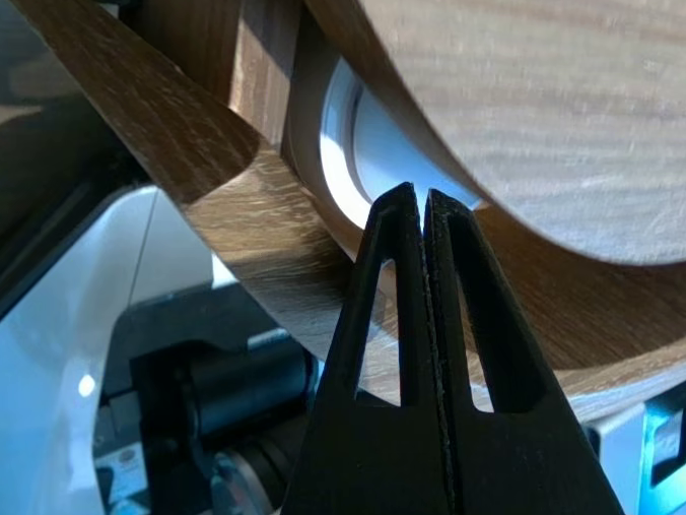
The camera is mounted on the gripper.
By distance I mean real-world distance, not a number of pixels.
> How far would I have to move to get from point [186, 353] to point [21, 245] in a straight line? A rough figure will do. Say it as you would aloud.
one hundred eighty-four millimetres
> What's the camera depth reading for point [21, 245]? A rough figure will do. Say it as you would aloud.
five hundred seven millimetres
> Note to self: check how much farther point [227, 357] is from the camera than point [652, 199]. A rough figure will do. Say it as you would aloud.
four hundred sixty-six millimetres
